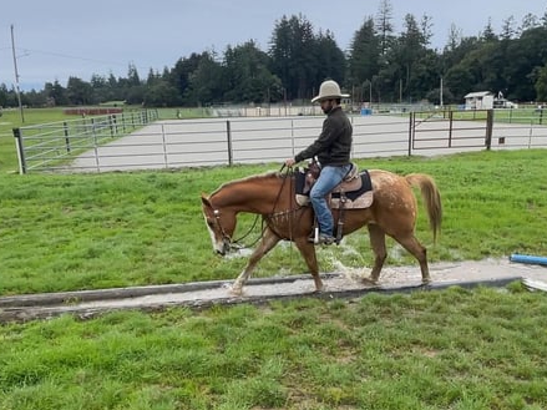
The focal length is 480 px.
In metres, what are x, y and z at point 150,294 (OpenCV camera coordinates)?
(-1.26, 0.95, 5.20)

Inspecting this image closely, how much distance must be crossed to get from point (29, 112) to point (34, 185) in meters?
74.9

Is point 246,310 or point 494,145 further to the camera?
point 494,145

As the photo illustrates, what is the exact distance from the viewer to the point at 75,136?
55.0ft

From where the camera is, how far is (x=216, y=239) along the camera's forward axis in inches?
196

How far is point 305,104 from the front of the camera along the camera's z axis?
74878mm

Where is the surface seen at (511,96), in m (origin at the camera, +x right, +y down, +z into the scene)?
(38.46, -17.53, 74.82)

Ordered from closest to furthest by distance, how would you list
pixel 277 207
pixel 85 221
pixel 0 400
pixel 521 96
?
pixel 0 400, pixel 277 207, pixel 85 221, pixel 521 96

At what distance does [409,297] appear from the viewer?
4.76 metres

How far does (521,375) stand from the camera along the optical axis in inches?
125

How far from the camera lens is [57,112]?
247 feet

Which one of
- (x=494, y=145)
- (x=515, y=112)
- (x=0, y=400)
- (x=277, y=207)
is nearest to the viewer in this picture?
(x=0, y=400)

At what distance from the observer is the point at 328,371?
11.0 feet

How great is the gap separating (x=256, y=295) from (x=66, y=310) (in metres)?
1.76

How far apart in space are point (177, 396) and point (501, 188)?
8091 millimetres

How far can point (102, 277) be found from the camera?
570 cm

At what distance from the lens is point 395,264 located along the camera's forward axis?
19.4 ft

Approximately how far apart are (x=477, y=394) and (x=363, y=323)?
141 cm

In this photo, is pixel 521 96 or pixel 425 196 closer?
pixel 425 196

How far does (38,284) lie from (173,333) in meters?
2.21

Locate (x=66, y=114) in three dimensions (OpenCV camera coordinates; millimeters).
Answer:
(-25919, -11375, 67008)

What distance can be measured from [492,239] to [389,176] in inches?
93.7

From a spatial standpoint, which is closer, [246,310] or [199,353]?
[199,353]
